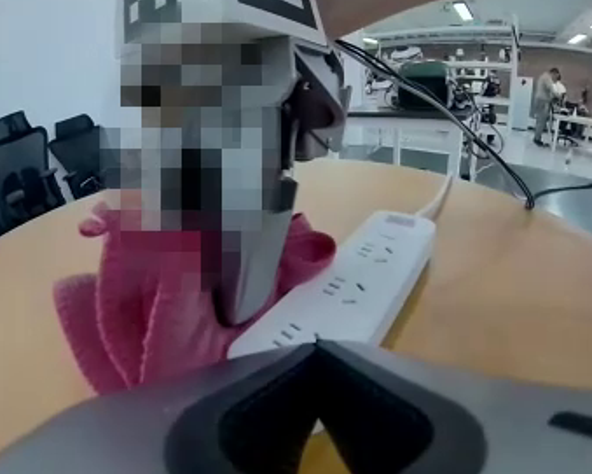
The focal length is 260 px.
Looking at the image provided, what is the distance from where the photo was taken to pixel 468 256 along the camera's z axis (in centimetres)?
22.3

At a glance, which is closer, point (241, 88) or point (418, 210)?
point (241, 88)

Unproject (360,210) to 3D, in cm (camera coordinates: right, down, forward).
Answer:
(8.4, -3.4, 33.5)

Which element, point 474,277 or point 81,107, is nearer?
point 474,277

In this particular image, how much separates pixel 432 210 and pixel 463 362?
214 millimetres

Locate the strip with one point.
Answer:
[358,271]

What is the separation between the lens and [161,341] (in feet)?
0.408

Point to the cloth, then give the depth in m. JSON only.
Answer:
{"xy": [144, 315], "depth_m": 0.125}

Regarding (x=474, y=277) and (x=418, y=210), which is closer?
(x=474, y=277)

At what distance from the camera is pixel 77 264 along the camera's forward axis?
0.294 meters

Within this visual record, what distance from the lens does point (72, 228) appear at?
40.1 cm

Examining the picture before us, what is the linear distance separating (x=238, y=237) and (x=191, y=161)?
1.69 inches

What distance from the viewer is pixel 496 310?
0.541ft

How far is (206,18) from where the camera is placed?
0.094m

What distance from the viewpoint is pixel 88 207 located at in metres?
0.485

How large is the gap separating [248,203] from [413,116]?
57.77 inches

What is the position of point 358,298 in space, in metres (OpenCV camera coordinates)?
(0.037, 0.036, 0.152)

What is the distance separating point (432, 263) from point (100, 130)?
120.35 inches

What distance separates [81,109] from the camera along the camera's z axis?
2123 millimetres
